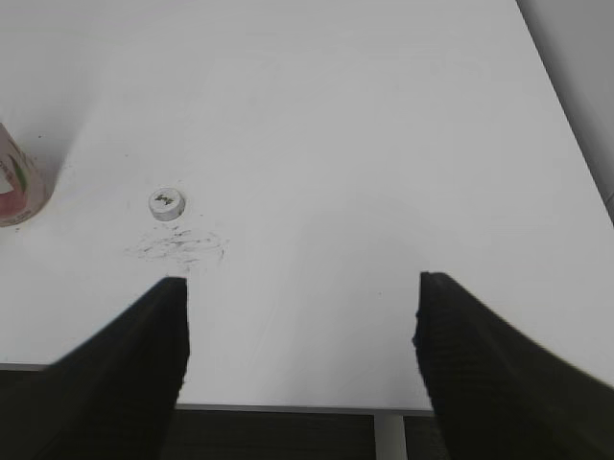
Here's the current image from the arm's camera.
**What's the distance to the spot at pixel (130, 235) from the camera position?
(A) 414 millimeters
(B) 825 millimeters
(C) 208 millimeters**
A

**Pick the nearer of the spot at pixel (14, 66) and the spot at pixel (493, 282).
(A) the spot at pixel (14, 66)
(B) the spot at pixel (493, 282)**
B

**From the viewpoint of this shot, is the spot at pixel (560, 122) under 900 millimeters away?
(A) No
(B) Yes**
B

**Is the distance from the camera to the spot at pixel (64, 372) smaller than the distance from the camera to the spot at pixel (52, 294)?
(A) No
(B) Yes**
B

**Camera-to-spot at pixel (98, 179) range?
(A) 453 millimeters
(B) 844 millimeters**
A

